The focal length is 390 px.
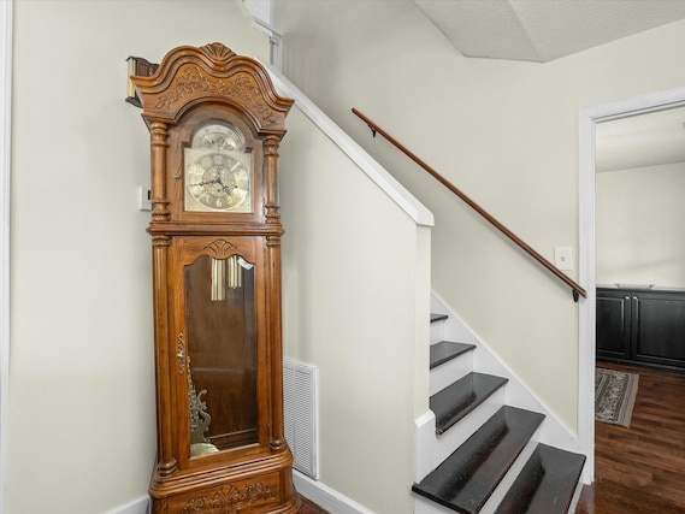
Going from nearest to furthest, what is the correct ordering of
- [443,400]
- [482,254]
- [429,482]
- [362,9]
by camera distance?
[429,482] < [443,400] < [482,254] < [362,9]

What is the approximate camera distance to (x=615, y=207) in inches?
199

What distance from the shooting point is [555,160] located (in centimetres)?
214

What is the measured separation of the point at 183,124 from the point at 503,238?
1859 millimetres

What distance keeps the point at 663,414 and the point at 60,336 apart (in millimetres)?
4087

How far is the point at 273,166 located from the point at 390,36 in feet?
6.04

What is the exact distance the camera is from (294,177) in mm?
2072

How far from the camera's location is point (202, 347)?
164 centimetres

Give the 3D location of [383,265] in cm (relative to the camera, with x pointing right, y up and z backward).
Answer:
(18, -4, -172)

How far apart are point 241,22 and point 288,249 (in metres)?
1.30

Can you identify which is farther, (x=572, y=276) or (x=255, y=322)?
(x=572, y=276)

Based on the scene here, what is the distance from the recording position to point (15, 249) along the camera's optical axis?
61.3 inches

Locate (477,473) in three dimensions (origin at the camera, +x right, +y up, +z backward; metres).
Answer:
(0.60, -0.96, -1.70)

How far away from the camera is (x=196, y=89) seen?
1.50 metres

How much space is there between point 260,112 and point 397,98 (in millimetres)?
1548

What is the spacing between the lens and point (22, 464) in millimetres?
1569

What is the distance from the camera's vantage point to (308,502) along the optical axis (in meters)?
2.00

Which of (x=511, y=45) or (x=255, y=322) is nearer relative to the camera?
(x=255, y=322)

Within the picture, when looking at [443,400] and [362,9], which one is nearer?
[443,400]

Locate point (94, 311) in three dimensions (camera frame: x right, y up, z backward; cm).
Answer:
(-108, -24, -175)

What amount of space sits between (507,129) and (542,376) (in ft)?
4.88

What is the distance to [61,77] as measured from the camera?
1.67 meters

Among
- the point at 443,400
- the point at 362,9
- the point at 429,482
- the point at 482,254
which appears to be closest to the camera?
the point at 429,482
